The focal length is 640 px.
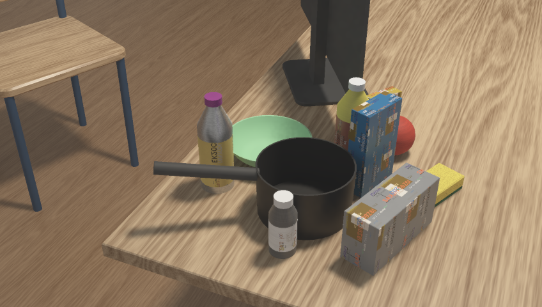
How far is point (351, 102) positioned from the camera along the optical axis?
115.2 centimetres

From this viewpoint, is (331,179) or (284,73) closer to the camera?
(331,179)

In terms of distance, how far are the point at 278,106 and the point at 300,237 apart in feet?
1.446

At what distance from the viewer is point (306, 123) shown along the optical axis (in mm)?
1356

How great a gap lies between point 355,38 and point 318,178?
273mm

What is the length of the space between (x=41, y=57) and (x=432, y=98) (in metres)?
1.260

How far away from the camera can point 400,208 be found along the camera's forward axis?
97.2cm

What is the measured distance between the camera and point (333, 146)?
3.681 ft

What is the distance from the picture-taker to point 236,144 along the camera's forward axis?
49.30 inches

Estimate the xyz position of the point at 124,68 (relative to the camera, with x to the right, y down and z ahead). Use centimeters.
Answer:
(-48.7, -28.1, 211.1)

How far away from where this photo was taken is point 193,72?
9.687 ft

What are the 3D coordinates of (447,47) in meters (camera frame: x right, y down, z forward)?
(0.464, -0.279, 1.675)

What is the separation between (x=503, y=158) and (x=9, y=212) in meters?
1.590

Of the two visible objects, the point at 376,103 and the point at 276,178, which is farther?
the point at 276,178

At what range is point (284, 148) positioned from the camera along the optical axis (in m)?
1.137

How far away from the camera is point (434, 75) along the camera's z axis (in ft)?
5.059
